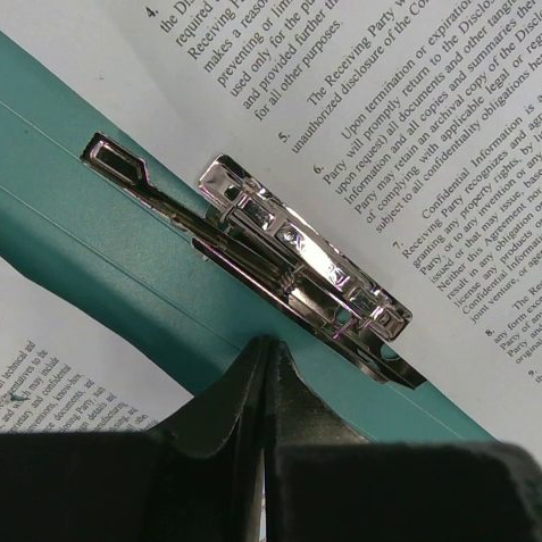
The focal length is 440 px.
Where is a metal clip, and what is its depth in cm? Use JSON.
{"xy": [249, 233], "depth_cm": 13.3}
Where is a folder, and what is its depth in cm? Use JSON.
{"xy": [7, 131], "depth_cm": 12.0}
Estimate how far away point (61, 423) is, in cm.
15.3
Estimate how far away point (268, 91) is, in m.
0.122
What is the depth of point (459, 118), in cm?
12.8
